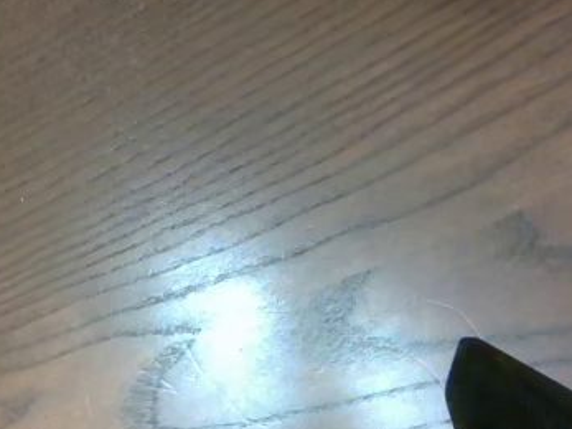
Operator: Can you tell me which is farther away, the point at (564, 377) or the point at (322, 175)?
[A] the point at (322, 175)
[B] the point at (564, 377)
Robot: B
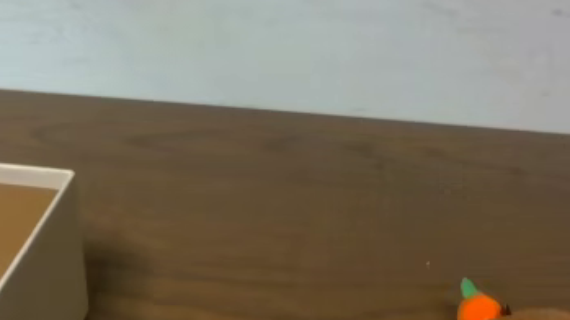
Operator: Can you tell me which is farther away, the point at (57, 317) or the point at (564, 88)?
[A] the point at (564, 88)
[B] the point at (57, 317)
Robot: A
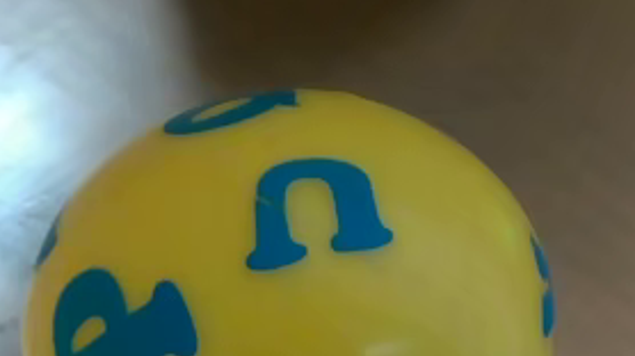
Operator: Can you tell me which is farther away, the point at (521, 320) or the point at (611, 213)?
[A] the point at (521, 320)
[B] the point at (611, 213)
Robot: B
